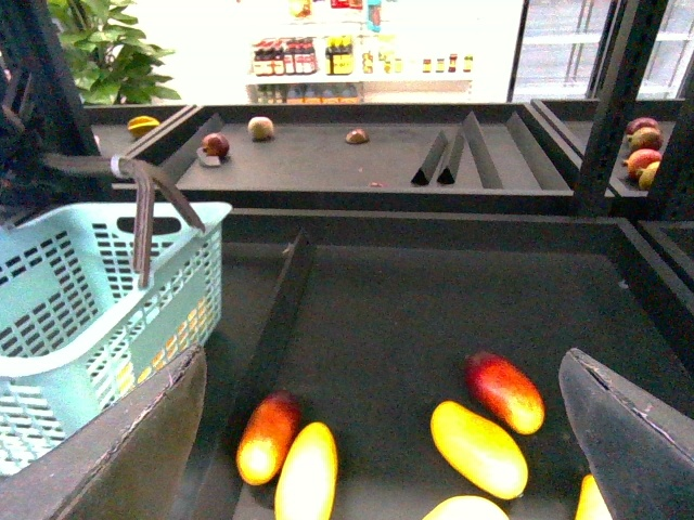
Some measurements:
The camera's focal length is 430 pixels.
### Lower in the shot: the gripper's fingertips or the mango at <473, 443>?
the mango at <473, 443>

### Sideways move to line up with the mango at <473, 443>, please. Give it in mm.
128 mm to the right

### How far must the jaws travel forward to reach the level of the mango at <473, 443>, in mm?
230 mm

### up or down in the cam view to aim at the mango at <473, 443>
down

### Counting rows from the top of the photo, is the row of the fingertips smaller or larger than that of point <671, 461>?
smaller

